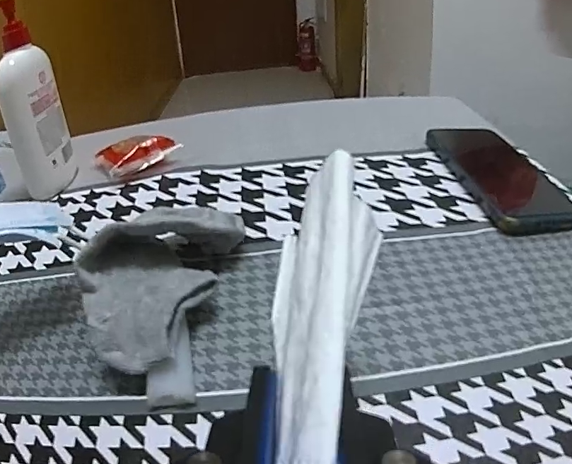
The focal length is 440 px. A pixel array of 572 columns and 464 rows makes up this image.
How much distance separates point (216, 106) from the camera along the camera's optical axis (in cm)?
290.0

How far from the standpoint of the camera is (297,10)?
3.444 meters

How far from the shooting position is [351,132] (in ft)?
1.423

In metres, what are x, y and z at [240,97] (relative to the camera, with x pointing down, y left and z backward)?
(-0.981, 0.331, -3.050)

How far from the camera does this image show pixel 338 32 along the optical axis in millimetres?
2594

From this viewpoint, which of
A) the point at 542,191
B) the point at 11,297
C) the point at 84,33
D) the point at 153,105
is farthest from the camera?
the point at 153,105

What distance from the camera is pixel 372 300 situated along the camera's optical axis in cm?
23.6

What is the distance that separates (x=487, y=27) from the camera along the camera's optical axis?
1129 mm

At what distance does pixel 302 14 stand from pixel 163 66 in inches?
51.82

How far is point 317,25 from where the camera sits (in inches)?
130.99

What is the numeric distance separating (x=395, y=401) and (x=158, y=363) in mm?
112

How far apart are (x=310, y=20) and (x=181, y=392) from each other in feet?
12.435

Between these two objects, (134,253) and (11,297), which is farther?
(11,297)

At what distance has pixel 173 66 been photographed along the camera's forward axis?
10.886 feet

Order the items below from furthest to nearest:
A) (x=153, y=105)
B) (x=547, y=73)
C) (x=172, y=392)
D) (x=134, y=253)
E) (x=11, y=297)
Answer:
(x=153, y=105) > (x=547, y=73) > (x=11, y=297) > (x=134, y=253) > (x=172, y=392)

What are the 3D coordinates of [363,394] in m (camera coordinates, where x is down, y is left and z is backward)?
(0.074, -0.035, -0.185)

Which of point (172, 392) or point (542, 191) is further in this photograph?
point (542, 191)

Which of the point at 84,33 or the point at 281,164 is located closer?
the point at 281,164

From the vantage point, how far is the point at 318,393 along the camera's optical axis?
0.088 metres

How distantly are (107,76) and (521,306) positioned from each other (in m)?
2.139

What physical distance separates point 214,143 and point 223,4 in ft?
11.575

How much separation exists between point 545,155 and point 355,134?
51.83 inches

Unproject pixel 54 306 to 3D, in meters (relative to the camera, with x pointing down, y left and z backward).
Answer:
(0.045, 0.151, -0.250)
